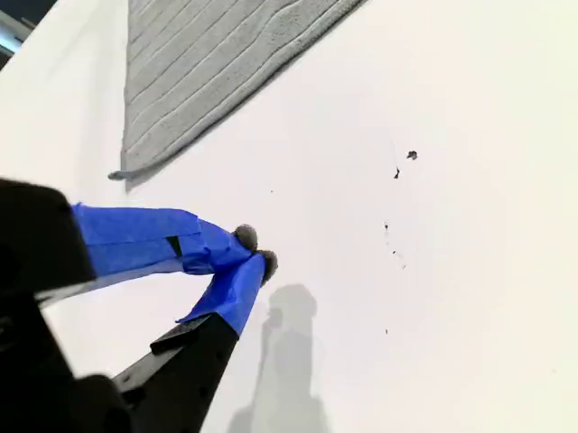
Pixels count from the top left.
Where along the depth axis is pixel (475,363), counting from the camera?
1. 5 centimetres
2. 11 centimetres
2.
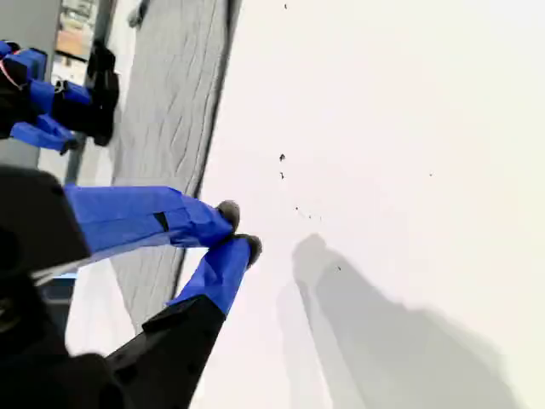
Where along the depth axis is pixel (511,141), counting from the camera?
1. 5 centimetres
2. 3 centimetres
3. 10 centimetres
3.
